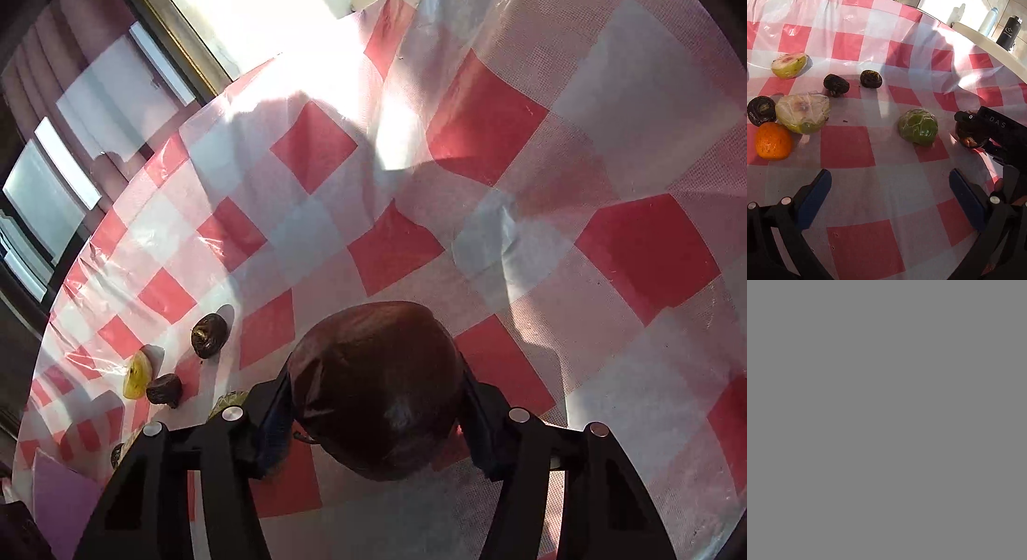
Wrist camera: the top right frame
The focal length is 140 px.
From the camera, how far is the checked tabletop at (849, 147)?
[A] 4 centimeters [B] 8 centimeters [C] 15 centimeters [D] 30 centimeters
C
The orange at (773, 140) or the cut half fruit at (789, 65): which one is nearer the camera?
[A] the cut half fruit [B] the orange
B
How wide must the gripper open to fit around the green wrapped fruit at (918, 126)?
[A] 3 centimeters [B] 6 centimeters
B
For the green wrapped fruit at (918, 126) and the wrapped cut fruit at (804, 113), whose distance to the camera is larger?
[A] the green wrapped fruit [B] the wrapped cut fruit
A
